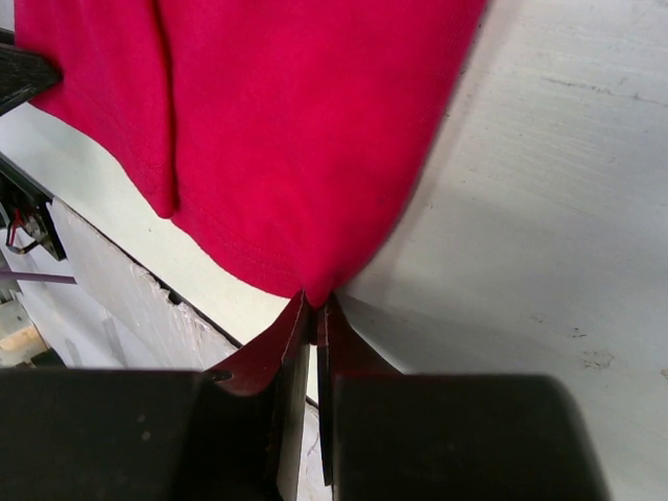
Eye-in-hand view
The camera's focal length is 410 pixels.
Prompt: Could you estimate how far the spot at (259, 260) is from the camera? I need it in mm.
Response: It's roughly 155mm from the lens.

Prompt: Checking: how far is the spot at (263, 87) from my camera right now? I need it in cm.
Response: Its depth is about 11cm.

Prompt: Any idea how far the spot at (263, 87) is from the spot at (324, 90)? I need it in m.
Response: Looks like 0.02m.

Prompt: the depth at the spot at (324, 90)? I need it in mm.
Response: Maybe 100mm.

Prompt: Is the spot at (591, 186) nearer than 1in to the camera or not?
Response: No

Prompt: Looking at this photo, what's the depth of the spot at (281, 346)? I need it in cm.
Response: The depth is 9cm.

